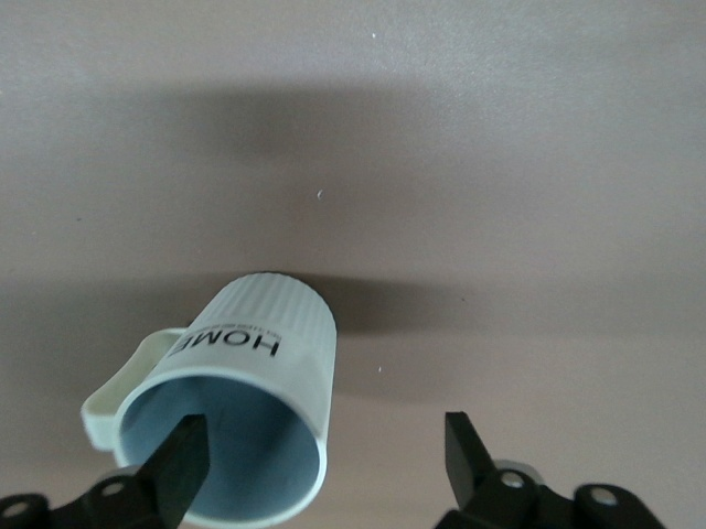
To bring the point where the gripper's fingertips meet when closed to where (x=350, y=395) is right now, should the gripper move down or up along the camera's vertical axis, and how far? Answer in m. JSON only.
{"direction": "down", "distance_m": 0.021}

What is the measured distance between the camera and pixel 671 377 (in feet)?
0.821

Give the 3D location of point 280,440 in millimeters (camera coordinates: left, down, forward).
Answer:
(37, 86, 210)

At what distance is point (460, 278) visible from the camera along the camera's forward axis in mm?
234

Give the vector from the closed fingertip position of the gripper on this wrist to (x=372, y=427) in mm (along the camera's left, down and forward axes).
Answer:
(-21, 44, 111)

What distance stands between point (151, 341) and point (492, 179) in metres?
0.210

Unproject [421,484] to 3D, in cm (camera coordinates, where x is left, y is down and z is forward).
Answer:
(-4.5, 15.0, 29.1)

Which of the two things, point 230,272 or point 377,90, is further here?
point 230,272

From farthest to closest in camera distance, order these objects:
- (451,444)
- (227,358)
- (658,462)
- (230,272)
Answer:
(658,462) → (230,272) → (227,358) → (451,444)

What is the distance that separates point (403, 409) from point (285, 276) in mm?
113

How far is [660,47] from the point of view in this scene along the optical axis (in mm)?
189

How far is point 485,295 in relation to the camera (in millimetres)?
237

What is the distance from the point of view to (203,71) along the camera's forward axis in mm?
201

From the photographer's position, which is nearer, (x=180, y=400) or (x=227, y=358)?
(x=227, y=358)

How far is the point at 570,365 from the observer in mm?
251

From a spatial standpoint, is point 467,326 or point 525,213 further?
point 467,326

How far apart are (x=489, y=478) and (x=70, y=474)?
32.3 centimetres

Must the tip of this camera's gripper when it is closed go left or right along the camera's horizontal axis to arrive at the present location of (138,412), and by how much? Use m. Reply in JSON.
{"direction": "left", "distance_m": 0.082}

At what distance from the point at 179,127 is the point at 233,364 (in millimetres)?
126

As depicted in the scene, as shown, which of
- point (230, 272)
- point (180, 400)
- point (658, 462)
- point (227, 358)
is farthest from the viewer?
point (658, 462)

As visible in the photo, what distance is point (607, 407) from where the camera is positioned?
26.0 cm

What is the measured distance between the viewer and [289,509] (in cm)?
16.7

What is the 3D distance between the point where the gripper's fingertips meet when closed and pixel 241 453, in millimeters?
70

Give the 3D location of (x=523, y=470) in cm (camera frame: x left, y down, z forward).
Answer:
(-4.3, 5.2, 10.7)

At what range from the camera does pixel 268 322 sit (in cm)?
19.1

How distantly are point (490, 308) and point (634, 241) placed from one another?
8.1 cm

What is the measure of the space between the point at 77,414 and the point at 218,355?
0.194 meters
